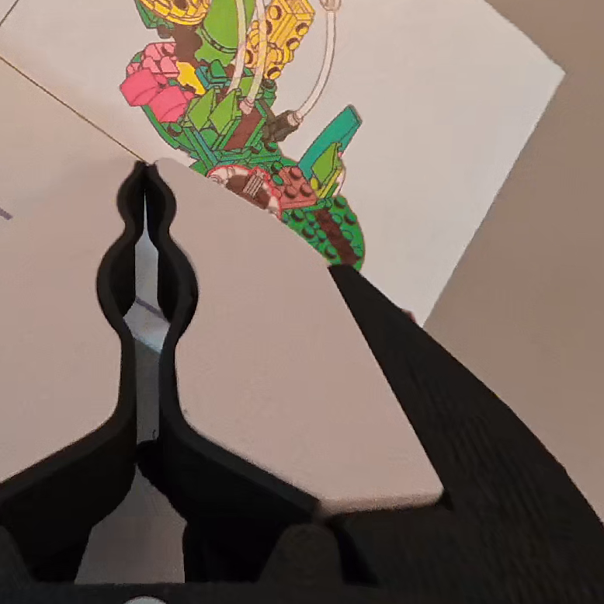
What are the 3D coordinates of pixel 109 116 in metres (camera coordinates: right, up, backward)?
(-0.045, 0.043, -0.135)

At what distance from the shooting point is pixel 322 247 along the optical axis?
0.164 m

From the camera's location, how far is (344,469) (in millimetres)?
73

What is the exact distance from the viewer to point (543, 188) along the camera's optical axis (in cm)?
19.3

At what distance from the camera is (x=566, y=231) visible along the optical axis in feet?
0.649

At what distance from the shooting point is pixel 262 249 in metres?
0.100

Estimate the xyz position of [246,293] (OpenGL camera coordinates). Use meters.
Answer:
(-0.009, 0.002, -0.092)

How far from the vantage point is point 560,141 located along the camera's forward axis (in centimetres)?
19.4

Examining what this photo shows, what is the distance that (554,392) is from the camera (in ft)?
0.660

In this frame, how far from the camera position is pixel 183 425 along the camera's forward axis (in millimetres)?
73

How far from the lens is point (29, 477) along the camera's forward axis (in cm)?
6.5

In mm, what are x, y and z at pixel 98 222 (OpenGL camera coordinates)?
(-34, 13, -99)
